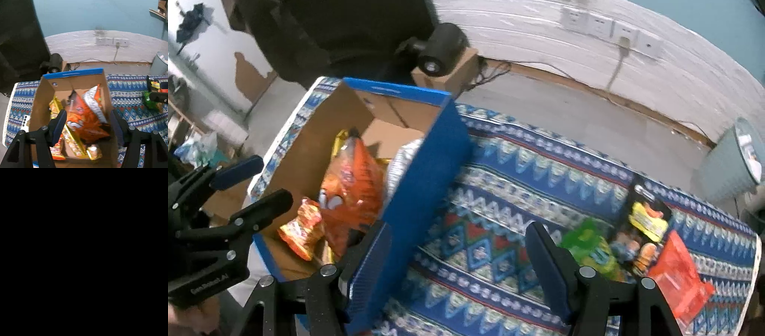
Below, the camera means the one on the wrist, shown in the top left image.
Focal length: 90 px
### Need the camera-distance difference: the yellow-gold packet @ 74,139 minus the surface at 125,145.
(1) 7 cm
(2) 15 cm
2

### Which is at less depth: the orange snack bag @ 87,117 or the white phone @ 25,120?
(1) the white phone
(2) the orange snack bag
2

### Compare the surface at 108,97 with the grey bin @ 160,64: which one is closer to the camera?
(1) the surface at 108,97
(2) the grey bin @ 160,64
1

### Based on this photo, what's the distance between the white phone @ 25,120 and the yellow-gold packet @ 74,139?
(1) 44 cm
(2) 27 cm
2

